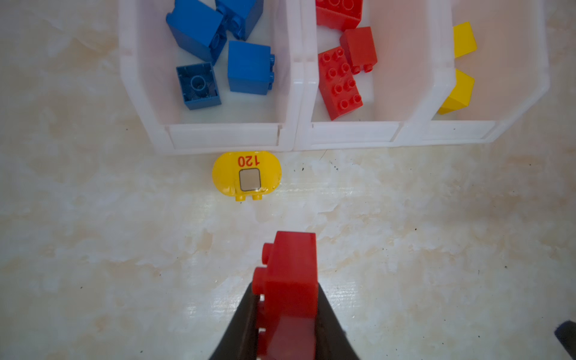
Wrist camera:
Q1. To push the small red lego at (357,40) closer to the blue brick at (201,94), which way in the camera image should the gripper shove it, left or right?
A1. Left.

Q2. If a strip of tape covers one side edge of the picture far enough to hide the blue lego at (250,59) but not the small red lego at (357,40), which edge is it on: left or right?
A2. Left.

